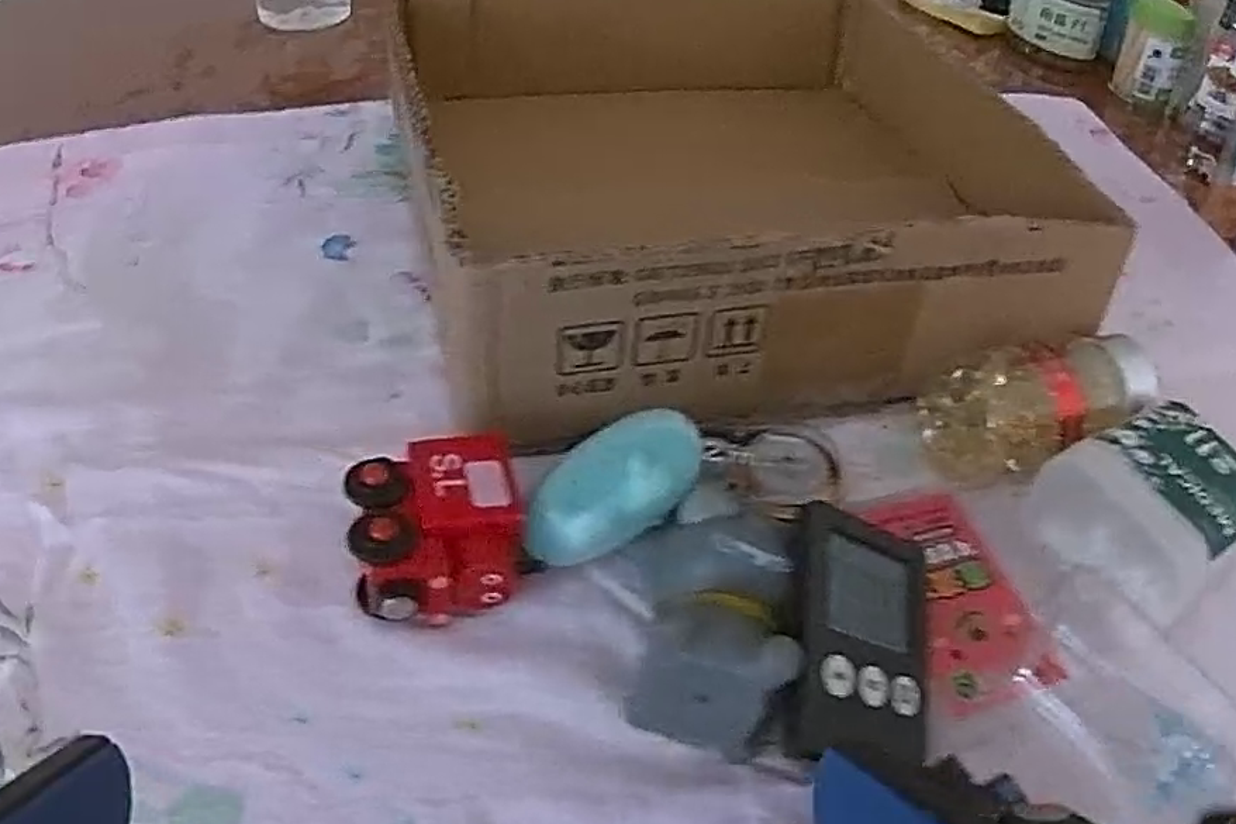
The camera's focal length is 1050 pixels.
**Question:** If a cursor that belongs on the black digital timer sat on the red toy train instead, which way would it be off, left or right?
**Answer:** left

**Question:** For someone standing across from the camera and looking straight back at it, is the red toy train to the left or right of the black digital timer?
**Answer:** right

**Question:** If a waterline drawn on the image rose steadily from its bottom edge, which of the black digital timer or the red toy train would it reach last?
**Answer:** the red toy train

